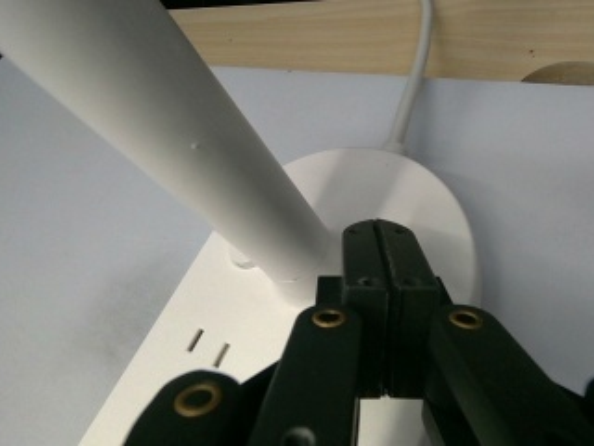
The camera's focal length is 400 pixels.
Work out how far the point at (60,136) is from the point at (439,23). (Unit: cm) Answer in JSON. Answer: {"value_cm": 28.2}
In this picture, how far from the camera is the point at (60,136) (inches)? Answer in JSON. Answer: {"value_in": 12.5}
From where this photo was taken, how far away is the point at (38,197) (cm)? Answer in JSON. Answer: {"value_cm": 28.8}
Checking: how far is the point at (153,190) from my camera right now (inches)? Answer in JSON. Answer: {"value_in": 9.3}
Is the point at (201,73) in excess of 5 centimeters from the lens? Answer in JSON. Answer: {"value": true}
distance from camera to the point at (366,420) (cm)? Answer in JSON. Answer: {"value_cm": 8.7}
